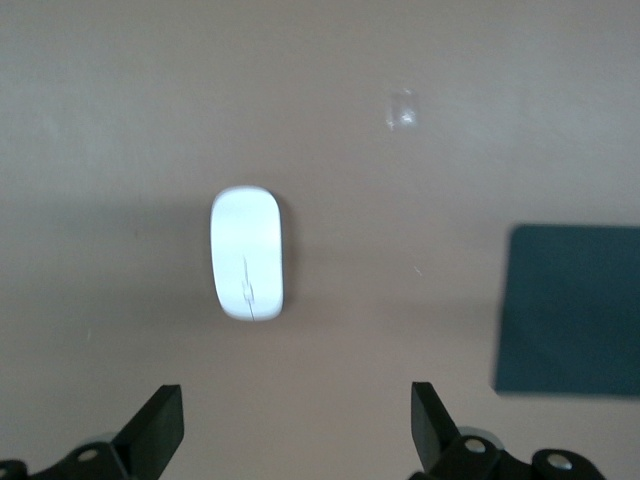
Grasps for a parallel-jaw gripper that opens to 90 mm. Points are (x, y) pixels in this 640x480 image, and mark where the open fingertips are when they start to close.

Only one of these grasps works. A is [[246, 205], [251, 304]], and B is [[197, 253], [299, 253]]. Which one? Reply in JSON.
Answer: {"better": "B", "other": "too_narrow"}

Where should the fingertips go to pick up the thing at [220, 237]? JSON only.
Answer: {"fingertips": [[201, 254], [295, 253]]}

